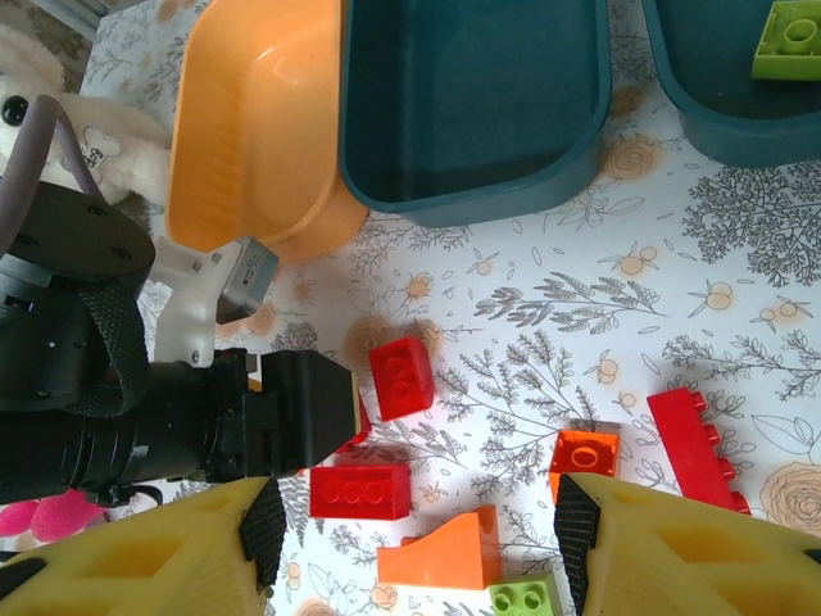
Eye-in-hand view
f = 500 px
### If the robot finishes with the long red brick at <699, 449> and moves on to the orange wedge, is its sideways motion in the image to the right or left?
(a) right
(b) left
(b)

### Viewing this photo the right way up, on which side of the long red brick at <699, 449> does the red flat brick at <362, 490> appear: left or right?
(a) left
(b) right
(a)

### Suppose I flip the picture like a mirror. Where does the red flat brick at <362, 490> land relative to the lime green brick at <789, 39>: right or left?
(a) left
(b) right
(b)

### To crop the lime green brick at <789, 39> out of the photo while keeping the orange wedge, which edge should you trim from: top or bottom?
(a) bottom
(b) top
(b)

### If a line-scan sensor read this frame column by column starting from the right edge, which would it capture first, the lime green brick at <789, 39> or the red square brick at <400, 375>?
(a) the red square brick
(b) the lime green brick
(b)

